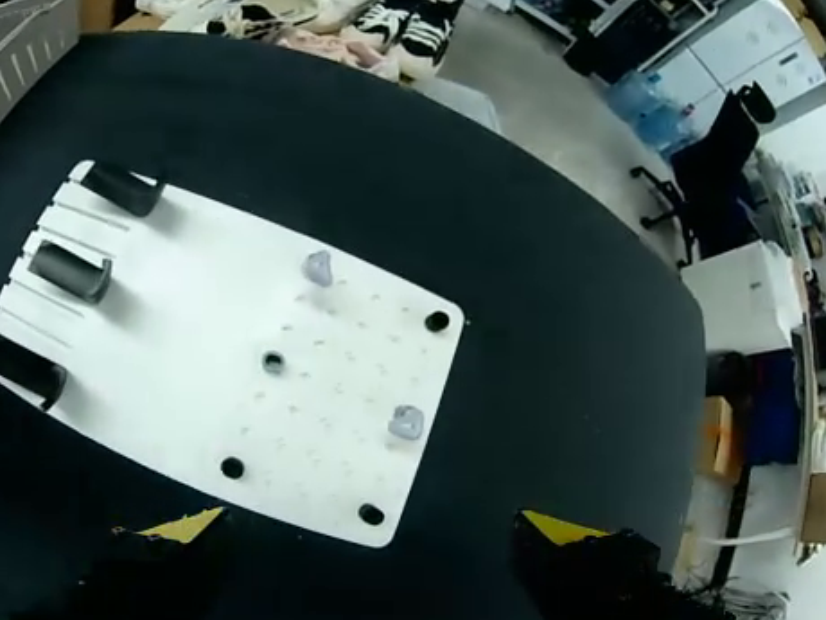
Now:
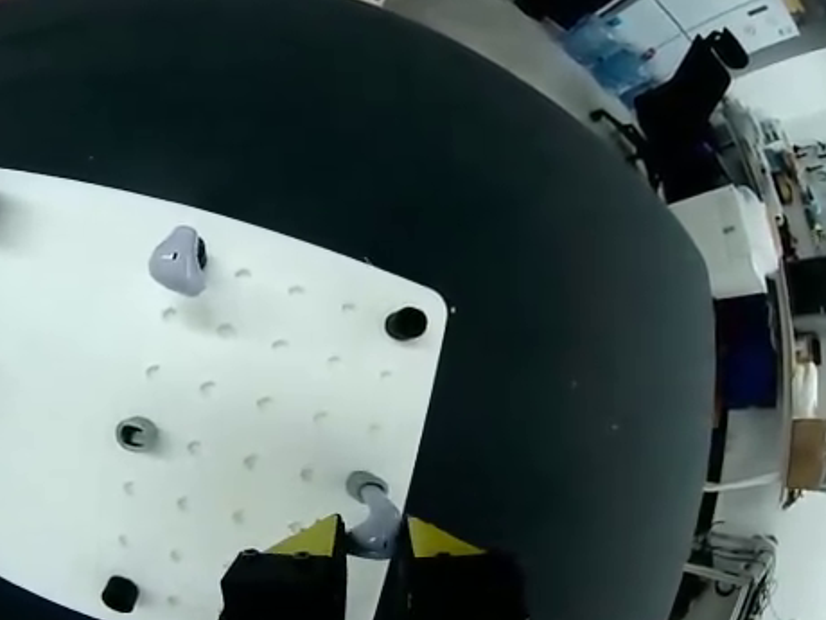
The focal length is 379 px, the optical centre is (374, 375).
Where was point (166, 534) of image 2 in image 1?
[275, 428]
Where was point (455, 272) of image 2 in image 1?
[479, 296]
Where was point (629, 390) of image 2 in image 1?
[607, 397]
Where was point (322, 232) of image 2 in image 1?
[390, 264]
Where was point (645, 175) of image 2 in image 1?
[678, 232]
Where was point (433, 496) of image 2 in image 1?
[451, 433]
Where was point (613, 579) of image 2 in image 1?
hidden
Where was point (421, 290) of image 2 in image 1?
[449, 304]
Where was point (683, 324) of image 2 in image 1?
[667, 355]
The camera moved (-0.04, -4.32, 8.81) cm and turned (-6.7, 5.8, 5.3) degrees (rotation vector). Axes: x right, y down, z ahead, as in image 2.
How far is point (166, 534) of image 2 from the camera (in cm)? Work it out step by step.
In image 1: (275, 428)
Lens distortion: too large to triangulate
Depth ≈ 10.8 cm
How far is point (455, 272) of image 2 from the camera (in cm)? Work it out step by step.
In image 1: (479, 296)
Lens distortion: small
With the camera's turn undone = (479, 296) rotated by (6.7, -5.8, -5.3) degrees = (432, 243)
Parallax in y = 243 - 272 = -29 px
Pixels from centre = 243 - 375 = -132 px
Depth = (focal length · move down - pixels from centre · move ahead) / parallax = (379 · (-4.32) - (-132) · 8.81) / (-29) = (-1637.28 - (-1162.92)) / (-29) = -474.36 / (-29) = 16.4 cm
